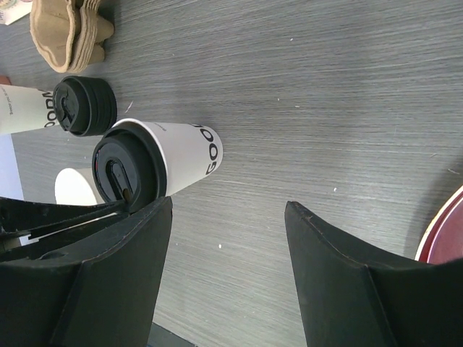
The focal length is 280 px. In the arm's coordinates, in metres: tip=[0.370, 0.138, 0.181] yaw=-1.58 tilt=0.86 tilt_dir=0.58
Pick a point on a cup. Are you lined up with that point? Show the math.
Cup: at (145, 162)
Going straight down, the gripper lands at: (317, 165)
Gap right in the picture ≈ -0.113 m
Gap up in the picture ≈ 0.008 m
Picture right, in the arm's axes = (cos(yaw), sin(yaw)) = (cos(-1.58), sin(-1.58)) = (-0.009, -1.000)
Picture up, in the arm's axes = (-sin(yaw), cos(yaw)) = (1.000, -0.009)
Move = gap right · picture right + gap up · picture up = -0.113 · (-0.009, -1.000) + 0.008 · (1.000, -0.009) = (0.009, 0.113) m
Target = tip + move = (0.370, 0.138) + (0.009, 0.113) = (0.379, 0.251) m
Distance to move = √(0.009² + 0.113²) = 0.113 m
Lined up (within 0.02 m)? 0.113 ≥ 0.02, so no
